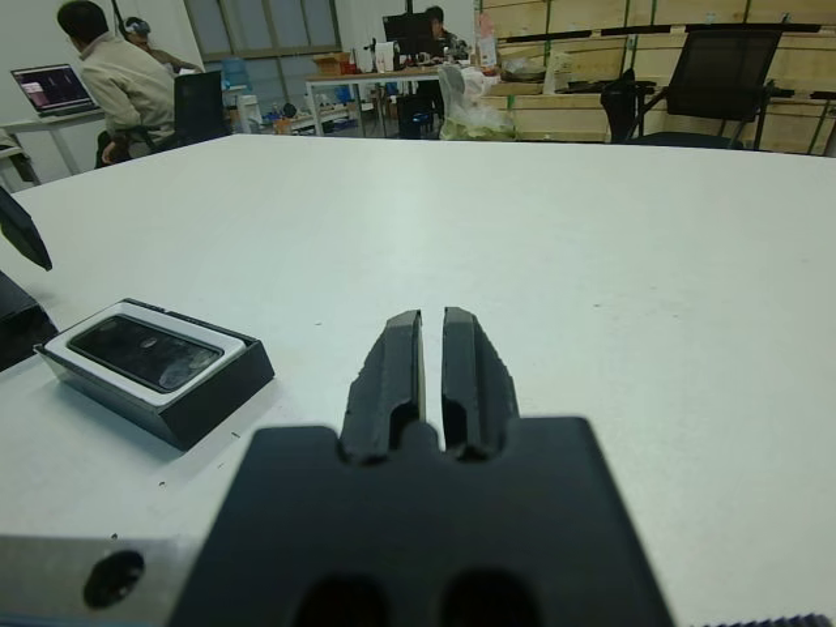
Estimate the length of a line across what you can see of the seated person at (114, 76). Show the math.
True size ≈ 35.8 cm
Edges: (85, 84), (160, 64)
Size in the image = sqrt((160 - 85)^2 + (84 - 64)^2) = 78 px
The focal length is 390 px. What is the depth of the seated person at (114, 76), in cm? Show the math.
Depth = focal length * true size / size in the image = 390 * 35.8 / 78 = 179.0 cm
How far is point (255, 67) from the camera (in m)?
4.05
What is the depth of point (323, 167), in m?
0.54
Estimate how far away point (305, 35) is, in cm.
433.4
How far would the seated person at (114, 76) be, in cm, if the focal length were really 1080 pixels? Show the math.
Depth = focal length * true size / size in the image = 1080 * 35.8 / 78 = 495.7 cm
